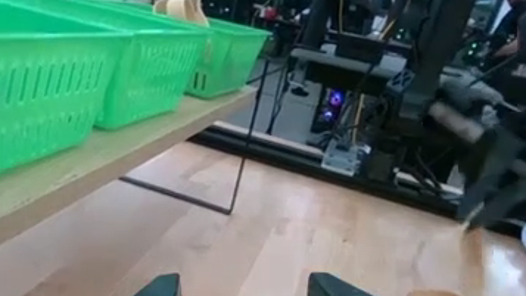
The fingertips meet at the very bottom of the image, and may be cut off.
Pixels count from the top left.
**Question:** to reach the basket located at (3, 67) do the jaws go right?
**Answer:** nope

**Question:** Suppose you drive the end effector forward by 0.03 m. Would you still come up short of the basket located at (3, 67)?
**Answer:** yep

